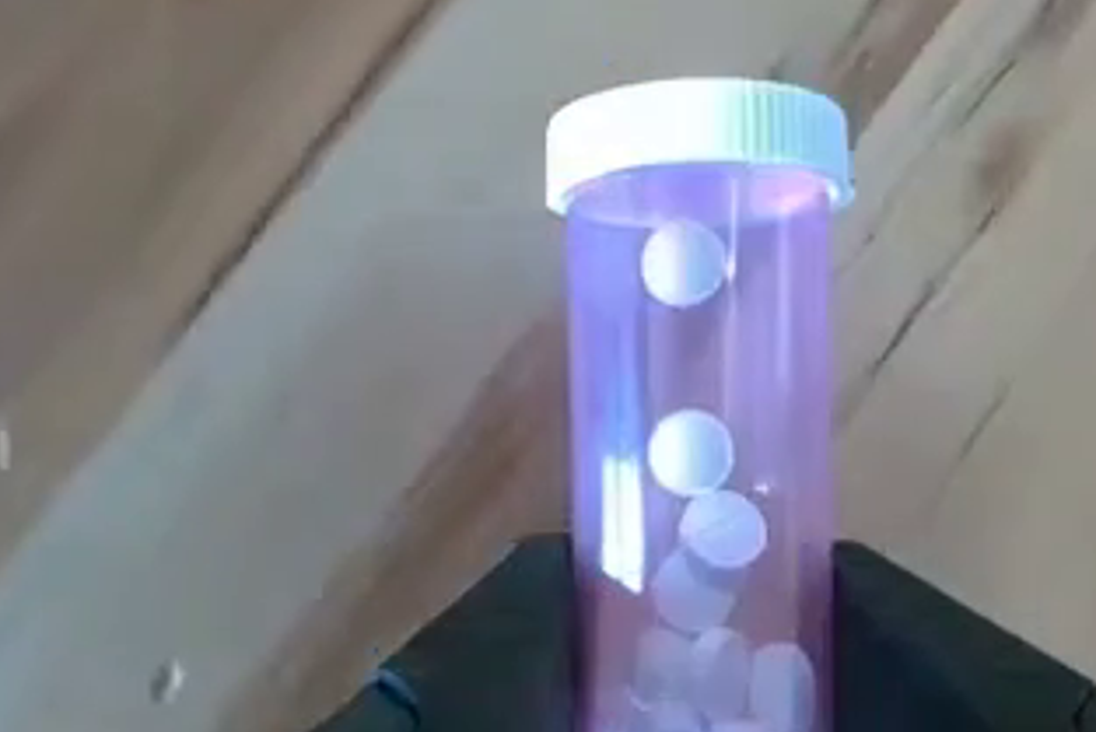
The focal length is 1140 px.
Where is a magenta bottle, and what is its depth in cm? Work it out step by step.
Position in the image: (698, 162)
Edges: (572, 474), (831, 474)
Size in the image = 831 - 572 = 259 px
True size ≈ 2.2 cm
Depth = focal length × true size / size in the image = 1140 × 2.2 / 259 = 9.7 cm
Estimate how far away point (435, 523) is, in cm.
11.9
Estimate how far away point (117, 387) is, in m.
0.115
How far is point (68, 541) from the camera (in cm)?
11.4
